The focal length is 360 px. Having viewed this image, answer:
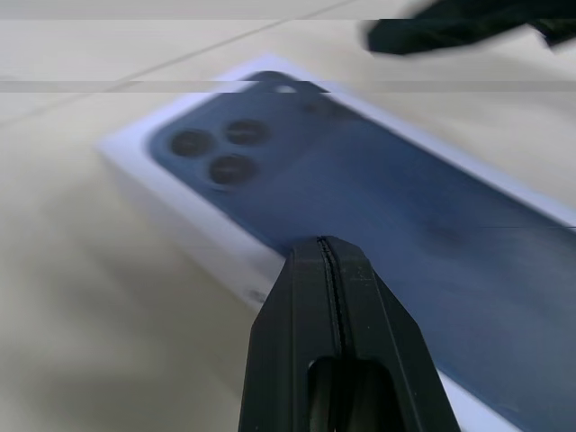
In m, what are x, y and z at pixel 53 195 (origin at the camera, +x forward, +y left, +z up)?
(0.128, 0.087, 0.008)

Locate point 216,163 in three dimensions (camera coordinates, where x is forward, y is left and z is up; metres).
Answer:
(0.120, 0.025, 0.019)

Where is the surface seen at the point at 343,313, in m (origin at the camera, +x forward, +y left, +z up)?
(0.064, -0.010, -0.017)

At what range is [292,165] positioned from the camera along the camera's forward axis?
121 millimetres

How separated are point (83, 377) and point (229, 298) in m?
0.044

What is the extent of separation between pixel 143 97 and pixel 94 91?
2.7cm

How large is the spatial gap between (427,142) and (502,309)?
0.068 meters

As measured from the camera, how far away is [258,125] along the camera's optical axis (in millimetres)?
131

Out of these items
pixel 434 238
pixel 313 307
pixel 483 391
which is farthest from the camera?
pixel 434 238

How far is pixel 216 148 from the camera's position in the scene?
12.4cm

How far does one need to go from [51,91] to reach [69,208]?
7.9cm

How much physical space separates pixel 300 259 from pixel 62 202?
0.099 meters

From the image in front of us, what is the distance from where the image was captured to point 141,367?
9.8cm

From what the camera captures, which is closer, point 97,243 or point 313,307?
point 313,307

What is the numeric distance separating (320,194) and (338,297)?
0.175ft

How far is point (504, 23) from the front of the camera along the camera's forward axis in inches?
5.02

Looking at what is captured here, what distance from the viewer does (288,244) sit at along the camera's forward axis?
10.2cm

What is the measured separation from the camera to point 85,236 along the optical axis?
0.120m

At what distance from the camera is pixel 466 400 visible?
0.272ft

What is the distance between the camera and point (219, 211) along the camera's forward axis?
4.33 inches

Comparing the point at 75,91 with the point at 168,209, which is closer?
the point at 168,209

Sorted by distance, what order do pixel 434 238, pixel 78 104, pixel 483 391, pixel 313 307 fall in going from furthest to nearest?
pixel 78 104 → pixel 434 238 → pixel 483 391 → pixel 313 307

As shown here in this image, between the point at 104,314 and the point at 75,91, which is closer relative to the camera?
the point at 104,314
